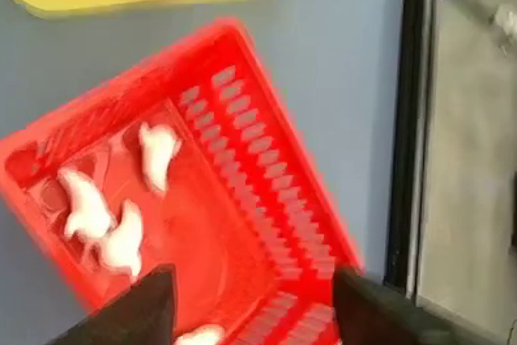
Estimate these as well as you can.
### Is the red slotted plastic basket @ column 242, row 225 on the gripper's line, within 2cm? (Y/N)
N

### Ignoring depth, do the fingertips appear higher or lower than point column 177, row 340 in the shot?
higher

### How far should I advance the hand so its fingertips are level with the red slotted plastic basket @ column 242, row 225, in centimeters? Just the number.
12.4

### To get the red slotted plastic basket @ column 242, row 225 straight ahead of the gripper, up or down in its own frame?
down

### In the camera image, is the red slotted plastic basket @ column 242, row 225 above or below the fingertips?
above

